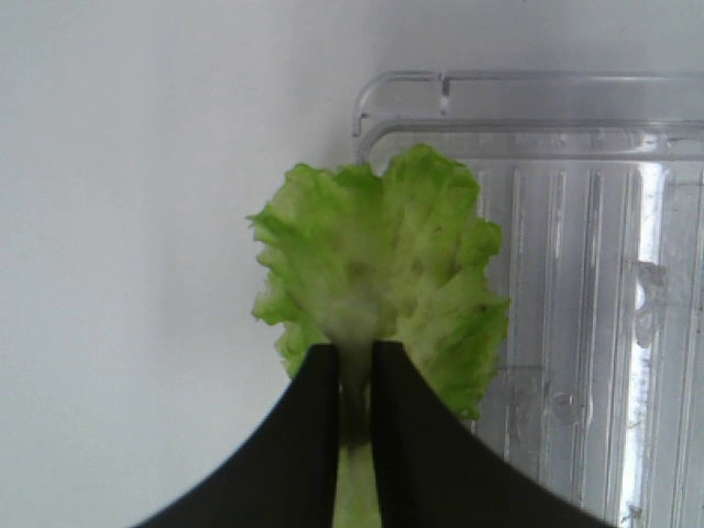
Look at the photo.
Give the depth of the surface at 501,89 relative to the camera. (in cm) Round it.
Maybe 17 centimetres.
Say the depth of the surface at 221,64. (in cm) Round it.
Approximately 17 centimetres.
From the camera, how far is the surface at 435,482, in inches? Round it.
The depth is 3 inches.
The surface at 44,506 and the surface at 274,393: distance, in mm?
Straight line: 89 millimetres.
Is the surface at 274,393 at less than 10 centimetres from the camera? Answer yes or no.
no
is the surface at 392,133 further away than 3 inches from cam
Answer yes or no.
yes
